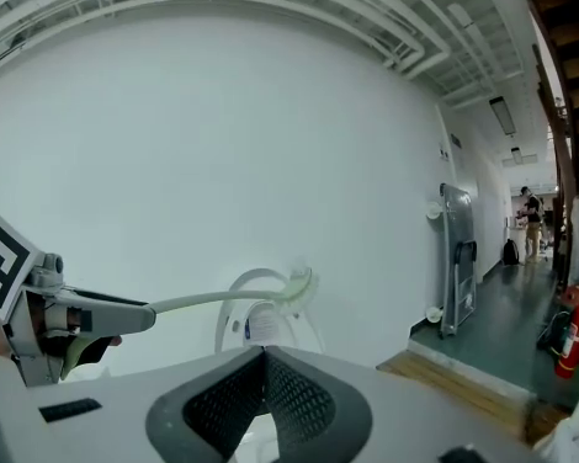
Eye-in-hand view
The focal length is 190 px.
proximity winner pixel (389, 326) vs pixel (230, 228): pixel (230, 228)
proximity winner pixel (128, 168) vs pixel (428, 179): pixel (128, 168)
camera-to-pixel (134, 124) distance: 0.578 m
